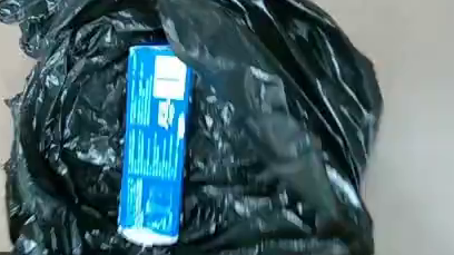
### How wide must the gripper open to fit around the blue packet located at (154, 141)?
~5.5 cm

### Tell me the actual length of the blue packet located at (154, 141).
~19.0 cm

